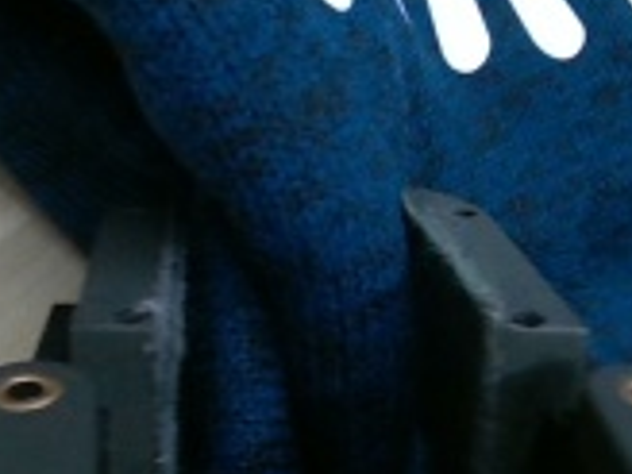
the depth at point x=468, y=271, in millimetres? Roughly 82 millimetres from the viewpoint.
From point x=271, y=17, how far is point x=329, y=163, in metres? Straight line: 0.016 metres.
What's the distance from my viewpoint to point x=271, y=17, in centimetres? 8.2 centimetres, roughly.
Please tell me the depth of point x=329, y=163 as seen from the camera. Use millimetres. Its depth is about 84 millimetres.
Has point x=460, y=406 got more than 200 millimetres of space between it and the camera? no
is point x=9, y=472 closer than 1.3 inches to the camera no
